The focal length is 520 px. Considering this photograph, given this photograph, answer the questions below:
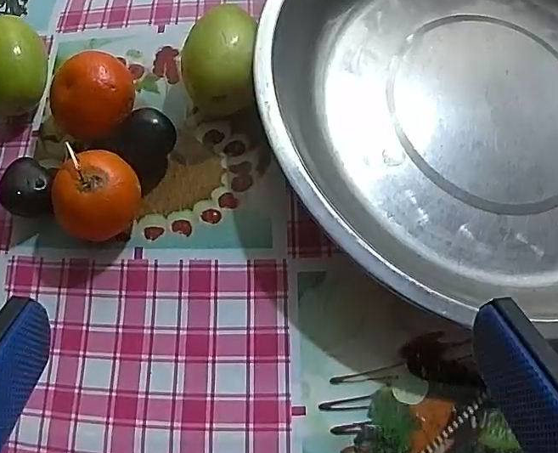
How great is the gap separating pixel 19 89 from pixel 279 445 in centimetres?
18.8

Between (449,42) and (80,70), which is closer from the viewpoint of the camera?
(80,70)

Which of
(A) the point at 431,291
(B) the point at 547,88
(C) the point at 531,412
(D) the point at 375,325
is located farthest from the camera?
(B) the point at 547,88

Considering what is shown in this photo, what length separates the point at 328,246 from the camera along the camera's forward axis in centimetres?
21.3

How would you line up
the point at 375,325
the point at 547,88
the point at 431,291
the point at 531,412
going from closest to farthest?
the point at 531,412 < the point at 431,291 < the point at 375,325 < the point at 547,88

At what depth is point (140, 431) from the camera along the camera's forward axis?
0.590 ft

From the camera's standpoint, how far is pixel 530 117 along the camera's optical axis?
232 mm

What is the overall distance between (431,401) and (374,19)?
0.608ft

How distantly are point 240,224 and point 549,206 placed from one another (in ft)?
0.457

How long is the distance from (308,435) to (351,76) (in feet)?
0.526

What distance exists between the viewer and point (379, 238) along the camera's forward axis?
206 millimetres

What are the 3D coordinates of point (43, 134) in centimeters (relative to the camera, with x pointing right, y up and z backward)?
(-11.4, 4.2, -23.2)

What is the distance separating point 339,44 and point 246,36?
0.057 metres

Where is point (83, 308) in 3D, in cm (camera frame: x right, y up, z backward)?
(-8.0, -3.5, -20.3)

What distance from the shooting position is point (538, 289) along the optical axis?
0.199 metres

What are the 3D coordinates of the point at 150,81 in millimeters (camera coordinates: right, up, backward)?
(-62, 70, -241)

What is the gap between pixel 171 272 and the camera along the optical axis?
20.9 centimetres

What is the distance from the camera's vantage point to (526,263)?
0.207 m

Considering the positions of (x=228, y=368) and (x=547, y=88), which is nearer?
(x=228, y=368)

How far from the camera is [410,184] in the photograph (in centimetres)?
22.1

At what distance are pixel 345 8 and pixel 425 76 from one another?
54 mm

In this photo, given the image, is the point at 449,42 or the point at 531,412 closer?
the point at 531,412

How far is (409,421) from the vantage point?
178mm
